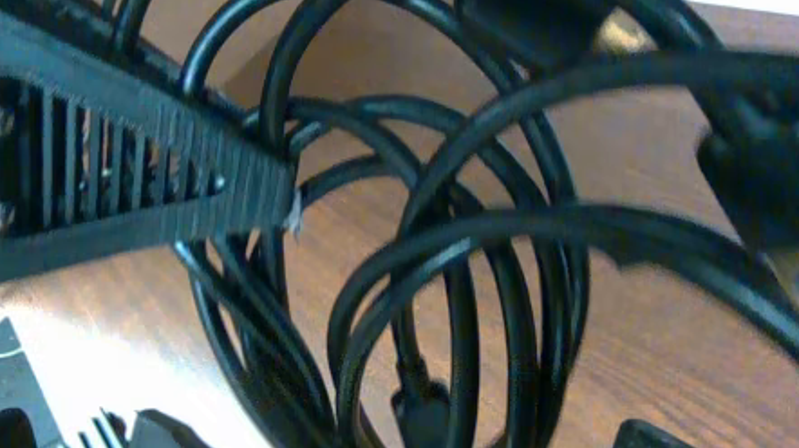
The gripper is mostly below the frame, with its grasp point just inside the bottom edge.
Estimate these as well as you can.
1. How far apart sideways are the gripper tips and the plug at (x=789, y=186), and in what direction in inches?
right: 2.5
2. What is the up/down distance the TCP must travel in the tool frame to align with the plug at (x=789, y=186) in inches?
up: 1.7
